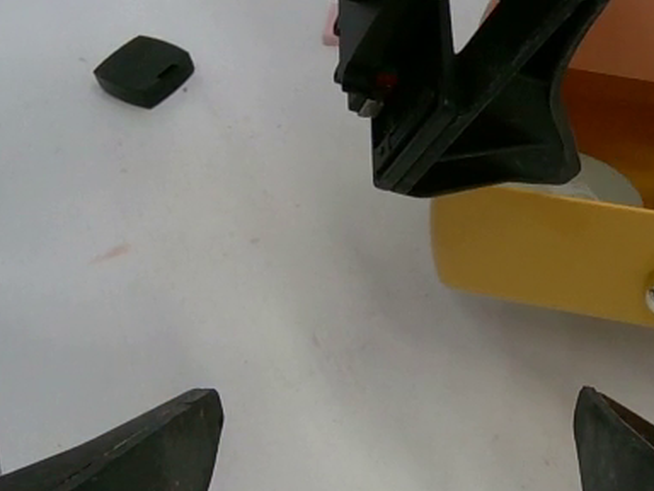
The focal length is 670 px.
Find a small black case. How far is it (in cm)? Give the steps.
Pixel: (145, 69)
Edge pixels: (117, 97), (170, 44)
Span in the image = sqrt((170 - 117)^2 + (97 - 44)^2) = 75 px
True span ≈ 7.0 cm
Depth = focal length * true span / span in the image = 670 * 7.0 / 75 = 62.5 cm
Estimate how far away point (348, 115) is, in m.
0.573
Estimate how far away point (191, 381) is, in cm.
43.9
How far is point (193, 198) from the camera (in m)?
0.526
